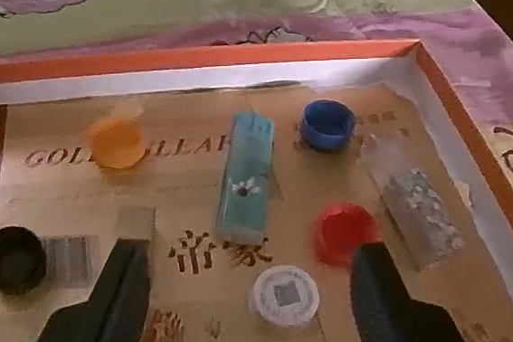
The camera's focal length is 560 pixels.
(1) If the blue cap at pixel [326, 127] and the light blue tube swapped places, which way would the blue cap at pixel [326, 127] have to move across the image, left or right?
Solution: left
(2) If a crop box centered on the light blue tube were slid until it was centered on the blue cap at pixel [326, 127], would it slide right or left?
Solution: right
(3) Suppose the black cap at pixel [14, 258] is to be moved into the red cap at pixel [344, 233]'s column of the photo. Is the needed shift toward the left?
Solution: no
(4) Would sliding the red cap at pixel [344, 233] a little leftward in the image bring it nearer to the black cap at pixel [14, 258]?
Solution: yes
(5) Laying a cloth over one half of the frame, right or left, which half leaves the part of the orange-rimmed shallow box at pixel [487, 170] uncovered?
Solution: left
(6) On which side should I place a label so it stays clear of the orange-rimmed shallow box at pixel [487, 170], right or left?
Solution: left
